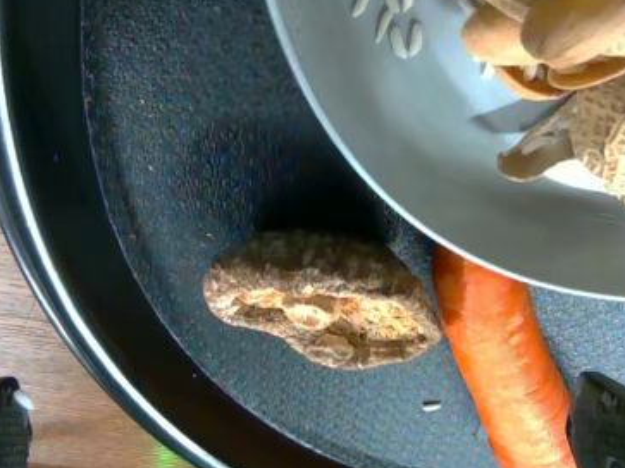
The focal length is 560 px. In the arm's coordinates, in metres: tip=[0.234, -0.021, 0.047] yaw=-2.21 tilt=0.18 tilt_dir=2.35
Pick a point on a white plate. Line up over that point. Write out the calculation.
White plate: at (371, 121)
Going straight down, the gripper lands at: (302, 295)
Error right in the picture: about 0.013 m
Error up in the picture: about 0.032 m
Picture right, in the arm's axes = (cos(yaw), sin(yaw)) = (cos(-2.21), sin(-2.21)) = (-0.597, -0.803)
Picture up, in the arm's axes = (-sin(yaw), cos(yaw)) = (0.803, -0.597)
Move = error right * picture right + error up * picture up = 0.013 * (-0.597, -0.803) + 0.032 * (0.803, -0.597) = (0.018, -0.030) m
Goal = tip + move = (0.234, -0.021) + (0.018, -0.030) = (0.252, -0.051) m
Length of the move = sqrt(0.018^2 + (-0.030)^2) = 0.035 m
Lined up before moving (within 0.02 m)? 0.035 >= 0.02, so no
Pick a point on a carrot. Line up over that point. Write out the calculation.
Carrot: at (508, 389)
Going straight down, the gripper lands at: (302, 295)
Error right in the picture: about 0.052 m
Error up in the picture: about -0.037 m
Picture right, in the arm's axes = (cos(yaw), sin(yaw)) = (cos(-2.21), sin(-2.21)) = (-0.597, -0.803)
Picture up, in the arm's axes = (-sin(yaw), cos(yaw)) = (0.803, -0.597)
Move = error right * picture right + error up * picture up = 0.052 * (-0.597, -0.803) + (-0.037) * (0.803, -0.597) = (-0.061, -0.020) m
Goal = tip + move = (0.234, -0.021) + (-0.061, -0.020) = (0.173, -0.041) m
Length of the move = sqrt((-0.061)^2 + (-0.020)^2) = 0.064 m
Lined up before moving (within 0.02 m)? 0.064 >= 0.02, so no
